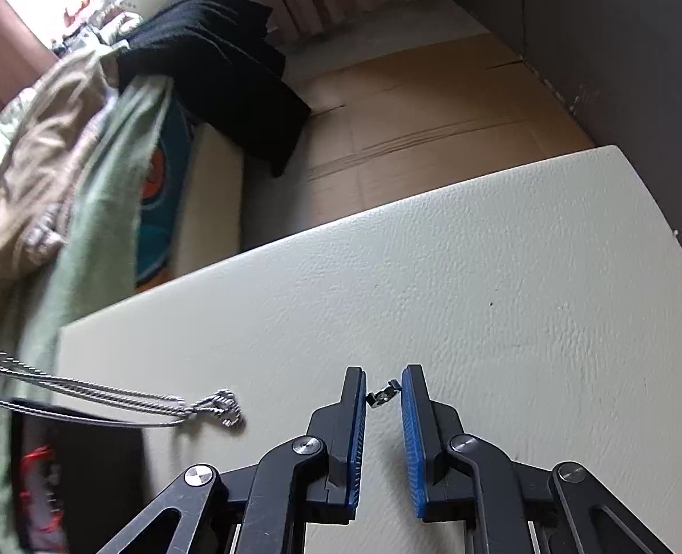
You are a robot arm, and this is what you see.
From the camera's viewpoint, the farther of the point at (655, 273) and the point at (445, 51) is the point at (445, 51).
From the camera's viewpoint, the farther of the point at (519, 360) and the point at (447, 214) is the point at (447, 214).
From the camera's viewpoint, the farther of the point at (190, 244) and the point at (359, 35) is the point at (359, 35).
